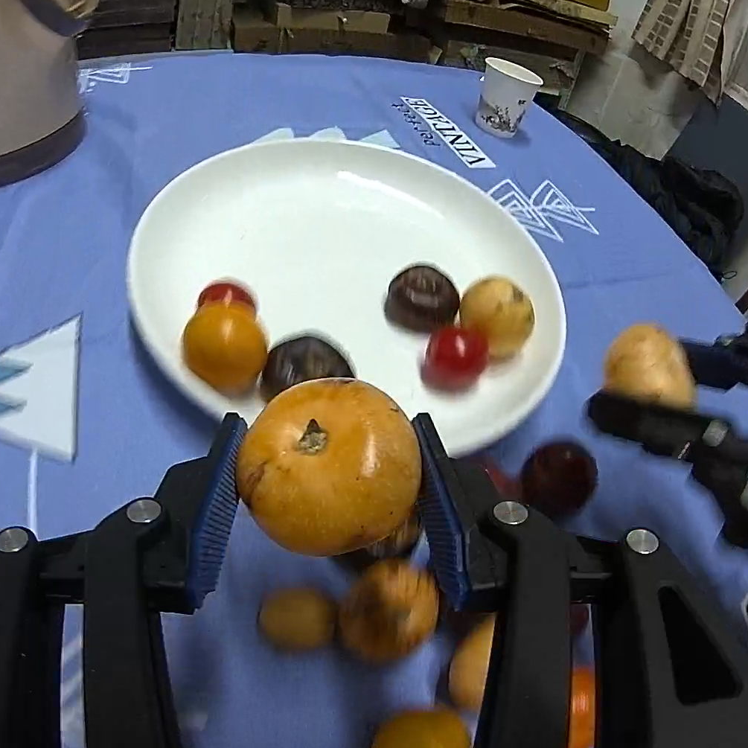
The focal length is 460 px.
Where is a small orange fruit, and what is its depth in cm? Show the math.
Location: (225, 346)
Edges: (206, 384), (244, 304)
Apparent size = sqrt((244 - 206)^2 + (384 - 304)^2) = 89 px
True size: about 3.8 cm
Distance from the camera = focal length * true size / apparent size = 460 * 3.8 / 89 = 19.6 cm
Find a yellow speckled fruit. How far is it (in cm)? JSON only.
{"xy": [496, 316], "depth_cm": 22.7}
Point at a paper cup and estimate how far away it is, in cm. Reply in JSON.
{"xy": [506, 106], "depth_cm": 47.0}
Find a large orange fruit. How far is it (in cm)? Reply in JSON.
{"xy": [329, 465], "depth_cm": 9.4}
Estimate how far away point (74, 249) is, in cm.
27.7
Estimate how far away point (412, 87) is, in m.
0.560
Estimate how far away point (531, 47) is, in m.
1.284
